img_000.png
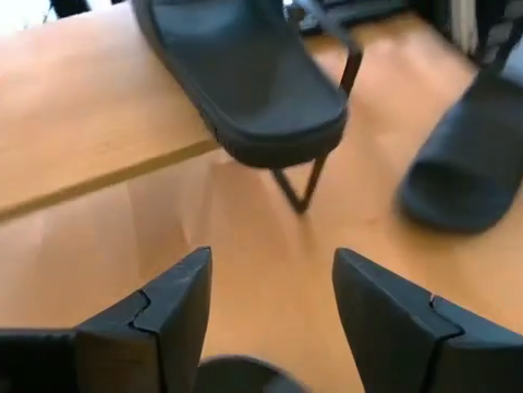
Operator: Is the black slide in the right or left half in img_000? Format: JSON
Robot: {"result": "right"}
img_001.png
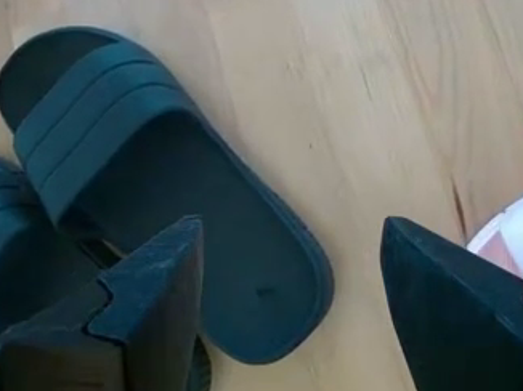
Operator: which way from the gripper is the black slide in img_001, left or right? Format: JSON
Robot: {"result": "left"}
